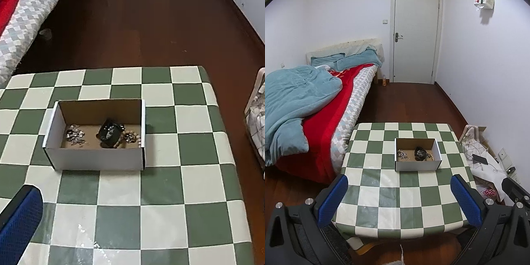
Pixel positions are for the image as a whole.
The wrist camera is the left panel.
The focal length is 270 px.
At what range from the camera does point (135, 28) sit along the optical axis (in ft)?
5.602

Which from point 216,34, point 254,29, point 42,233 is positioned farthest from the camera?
point 216,34

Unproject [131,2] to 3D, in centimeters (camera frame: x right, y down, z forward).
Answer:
(-2.0, -103.7, 198.8)

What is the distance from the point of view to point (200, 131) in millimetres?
548

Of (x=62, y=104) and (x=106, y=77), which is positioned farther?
(x=106, y=77)

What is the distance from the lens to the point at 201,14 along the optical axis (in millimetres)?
1817

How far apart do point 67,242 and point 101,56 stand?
125.7 cm

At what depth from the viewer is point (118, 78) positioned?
2.215 ft

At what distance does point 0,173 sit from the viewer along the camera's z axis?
0.507 m

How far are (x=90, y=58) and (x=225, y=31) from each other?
914 mm

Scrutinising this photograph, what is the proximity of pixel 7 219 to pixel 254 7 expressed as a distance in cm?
177.1

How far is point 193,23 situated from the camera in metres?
1.727

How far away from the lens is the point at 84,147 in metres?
0.539

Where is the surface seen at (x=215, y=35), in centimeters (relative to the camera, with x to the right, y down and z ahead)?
(53.7, -62.6, 161.7)

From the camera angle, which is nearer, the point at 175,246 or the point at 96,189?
the point at 175,246

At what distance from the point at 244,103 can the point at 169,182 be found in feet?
2.943

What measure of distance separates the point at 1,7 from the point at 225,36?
1353 mm

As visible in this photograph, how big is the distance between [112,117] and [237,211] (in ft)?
1.009

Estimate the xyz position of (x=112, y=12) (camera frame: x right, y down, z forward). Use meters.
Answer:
(-0.166, -0.896, 1.888)

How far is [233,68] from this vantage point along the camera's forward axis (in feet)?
4.556

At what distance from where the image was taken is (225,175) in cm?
47.8

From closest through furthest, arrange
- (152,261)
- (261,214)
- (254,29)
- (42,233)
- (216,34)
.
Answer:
(152,261) → (42,233) → (261,214) → (254,29) → (216,34)

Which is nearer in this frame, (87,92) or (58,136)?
(58,136)
